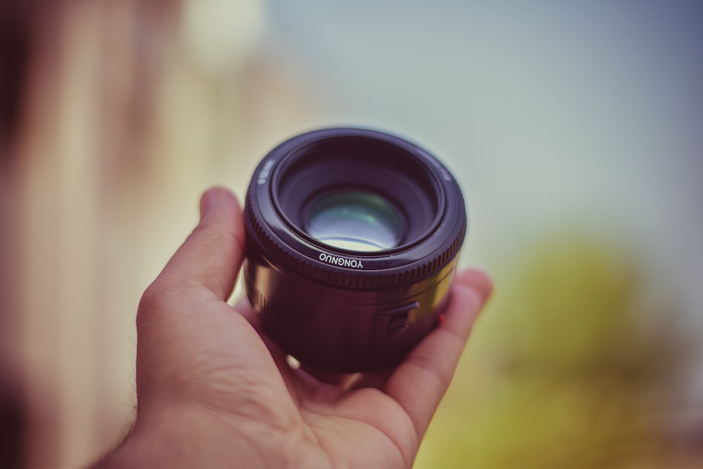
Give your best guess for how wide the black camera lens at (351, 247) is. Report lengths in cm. 7.7
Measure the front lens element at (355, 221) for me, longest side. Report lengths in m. 0.034
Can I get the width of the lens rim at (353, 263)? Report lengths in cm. 6.8
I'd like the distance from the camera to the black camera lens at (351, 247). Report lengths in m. 0.318
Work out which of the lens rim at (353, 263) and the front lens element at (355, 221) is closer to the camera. lens rim
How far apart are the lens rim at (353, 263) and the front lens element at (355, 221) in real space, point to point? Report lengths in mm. 47
